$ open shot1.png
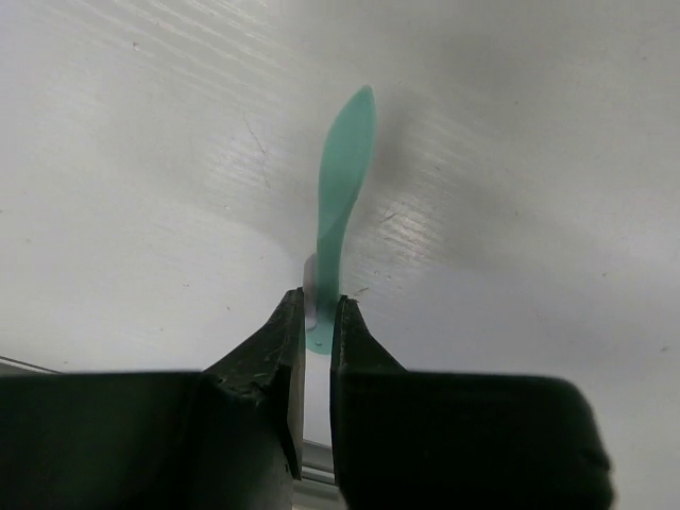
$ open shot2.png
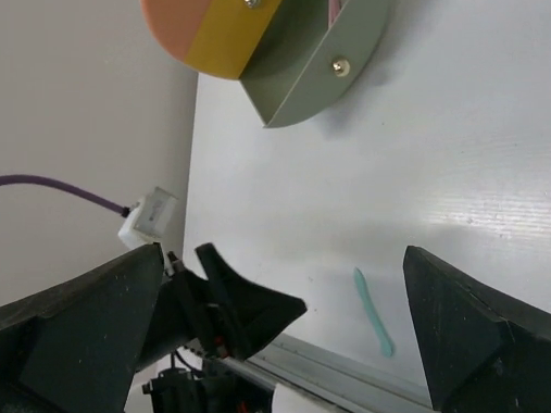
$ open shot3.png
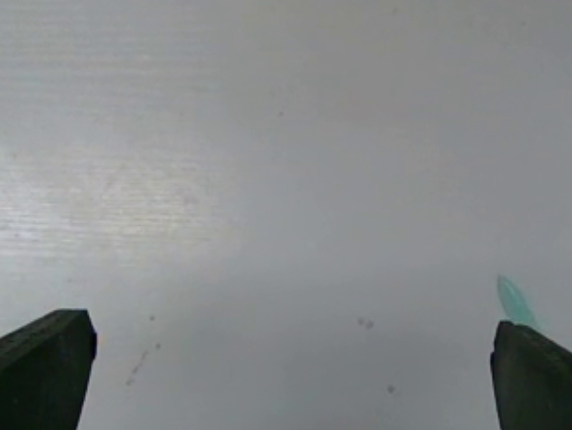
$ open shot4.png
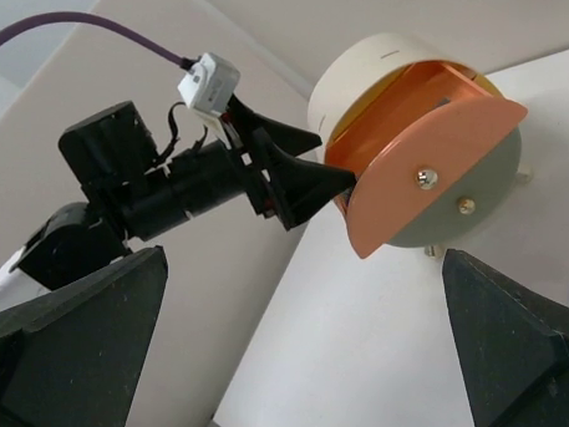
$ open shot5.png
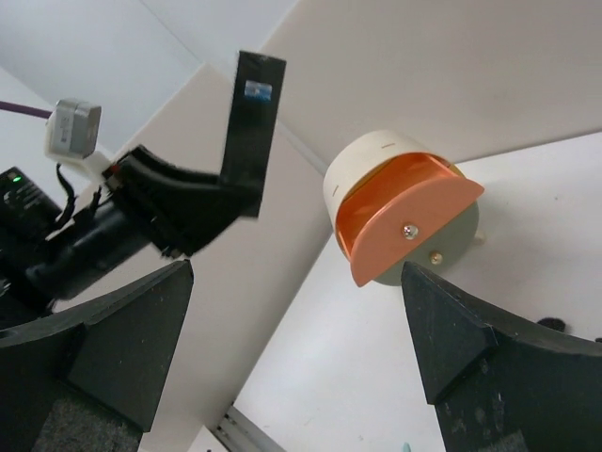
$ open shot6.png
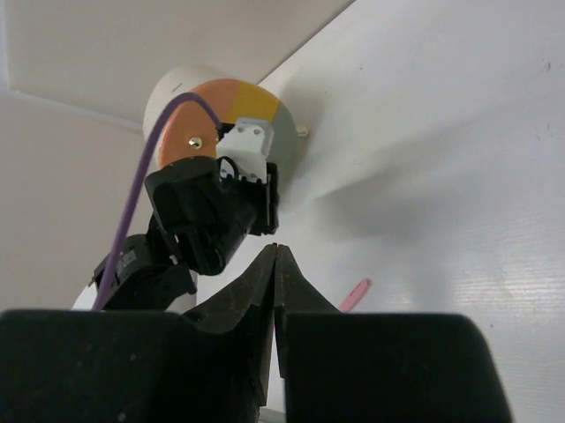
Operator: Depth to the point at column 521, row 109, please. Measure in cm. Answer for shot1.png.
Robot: around 13.5 cm
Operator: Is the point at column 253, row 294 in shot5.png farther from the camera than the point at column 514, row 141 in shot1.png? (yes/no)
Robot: yes
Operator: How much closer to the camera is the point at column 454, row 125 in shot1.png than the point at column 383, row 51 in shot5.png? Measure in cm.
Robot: 57.7 cm
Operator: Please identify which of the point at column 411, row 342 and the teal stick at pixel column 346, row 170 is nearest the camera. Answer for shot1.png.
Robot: the teal stick at pixel column 346, row 170
